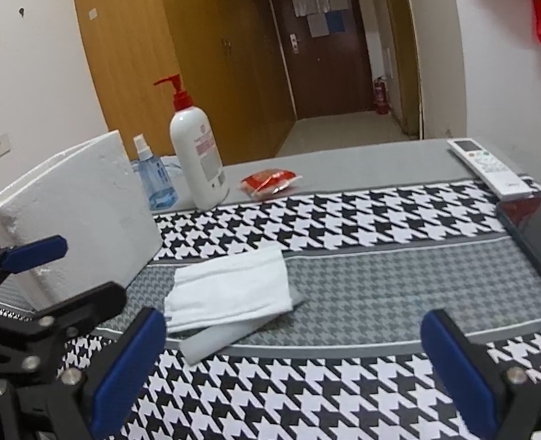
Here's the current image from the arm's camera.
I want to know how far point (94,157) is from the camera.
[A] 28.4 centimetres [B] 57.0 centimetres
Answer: [A] 28.4 centimetres
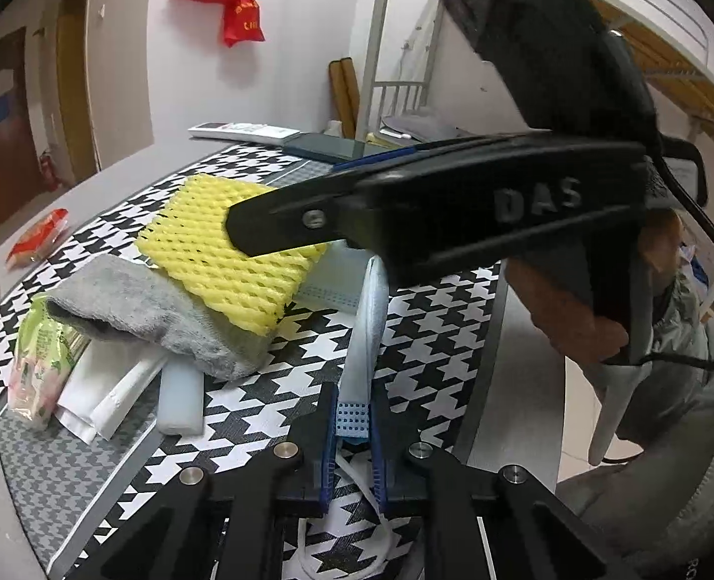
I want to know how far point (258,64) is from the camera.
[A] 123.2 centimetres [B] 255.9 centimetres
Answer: [A] 123.2 centimetres
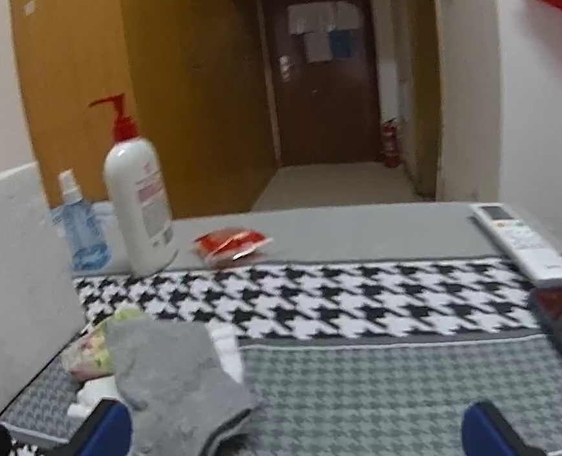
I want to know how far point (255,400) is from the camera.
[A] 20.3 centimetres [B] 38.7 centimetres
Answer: [A] 20.3 centimetres
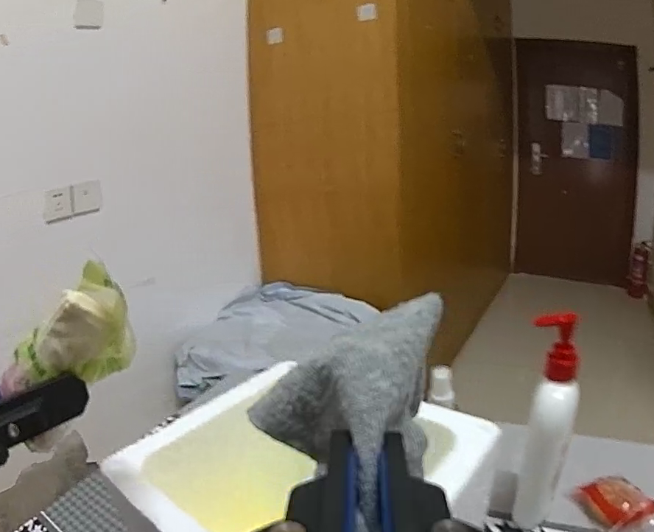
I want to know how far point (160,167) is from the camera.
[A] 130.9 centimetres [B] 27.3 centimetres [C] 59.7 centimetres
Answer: [A] 130.9 centimetres
